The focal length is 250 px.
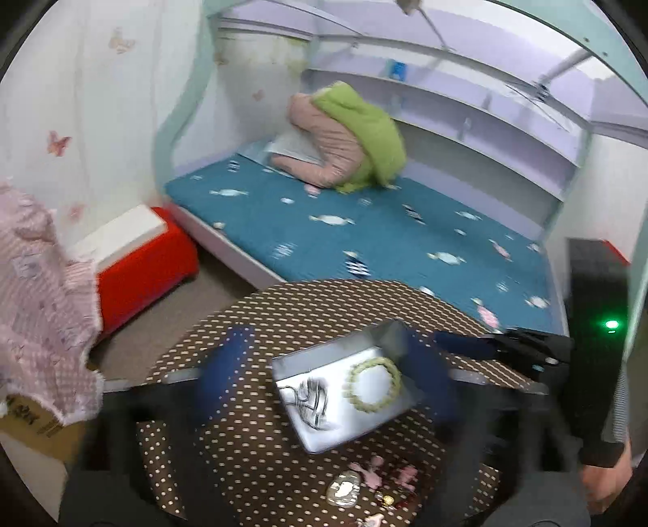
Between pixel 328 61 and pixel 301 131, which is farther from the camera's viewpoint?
pixel 328 61

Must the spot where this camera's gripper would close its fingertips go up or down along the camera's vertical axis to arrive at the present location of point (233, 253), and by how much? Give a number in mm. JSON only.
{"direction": "up", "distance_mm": 62}

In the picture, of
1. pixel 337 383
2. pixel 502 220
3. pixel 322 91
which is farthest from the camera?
pixel 502 220

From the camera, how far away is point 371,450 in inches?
8.00

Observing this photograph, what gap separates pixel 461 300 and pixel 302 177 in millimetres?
951

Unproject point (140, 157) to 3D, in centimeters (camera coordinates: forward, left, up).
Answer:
(91.0, 91.7, 51.4)

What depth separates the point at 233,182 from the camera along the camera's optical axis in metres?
1.18

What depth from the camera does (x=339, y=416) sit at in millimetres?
230

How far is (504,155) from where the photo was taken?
106.4 centimetres

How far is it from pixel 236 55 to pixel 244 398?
1583 mm

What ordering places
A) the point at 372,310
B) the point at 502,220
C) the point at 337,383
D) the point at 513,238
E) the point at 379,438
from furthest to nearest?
1. the point at 502,220
2. the point at 513,238
3. the point at 372,310
4. the point at 337,383
5. the point at 379,438

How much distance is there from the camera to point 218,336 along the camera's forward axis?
0.932 ft

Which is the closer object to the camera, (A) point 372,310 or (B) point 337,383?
(B) point 337,383

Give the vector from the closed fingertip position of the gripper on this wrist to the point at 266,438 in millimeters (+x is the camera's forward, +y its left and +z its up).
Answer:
(73, 59, -149)

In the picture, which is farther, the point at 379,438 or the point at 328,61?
the point at 328,61

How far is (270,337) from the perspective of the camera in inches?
11.67

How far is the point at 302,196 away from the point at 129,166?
91.3 cm

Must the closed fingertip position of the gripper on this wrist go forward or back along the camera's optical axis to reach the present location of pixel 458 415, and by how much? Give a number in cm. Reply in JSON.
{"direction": "back", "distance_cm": 3.7}

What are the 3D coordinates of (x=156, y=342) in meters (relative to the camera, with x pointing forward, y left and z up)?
(0.902, 0.767, -0.374)

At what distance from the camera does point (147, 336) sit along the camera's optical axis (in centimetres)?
90.9

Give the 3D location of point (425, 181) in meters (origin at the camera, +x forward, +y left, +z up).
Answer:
(1.488, -0.670, 0.527)

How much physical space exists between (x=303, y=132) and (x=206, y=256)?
0.89 meters

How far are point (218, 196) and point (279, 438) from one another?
1.08 metres

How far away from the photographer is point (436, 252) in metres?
0.97

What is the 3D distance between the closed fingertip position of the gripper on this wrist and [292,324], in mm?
196

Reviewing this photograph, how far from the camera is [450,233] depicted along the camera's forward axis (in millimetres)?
1099

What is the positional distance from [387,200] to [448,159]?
1.804ft
